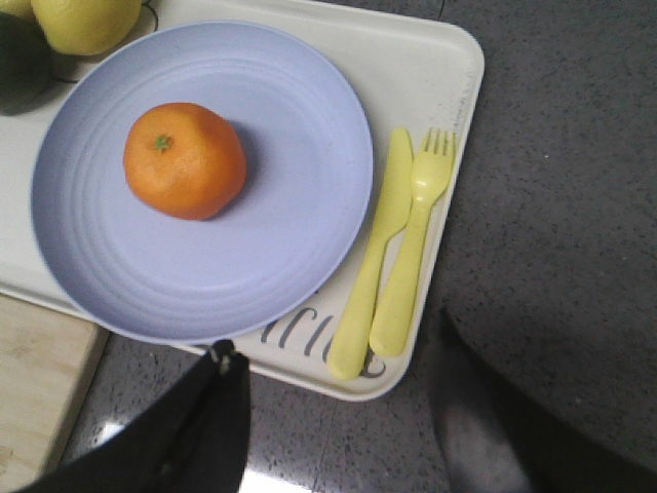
Relative to the orange @ (x=183, y=154), is steering to the left a move away from or toward it? -> toward
Should a person facing the camera turn right to look at the plate @ (x=162, y=279)? -> yes
Which way must the camera pan, left or right, for the plate @ (x=162, y=279) to arrive at the middle of the frame? -> left
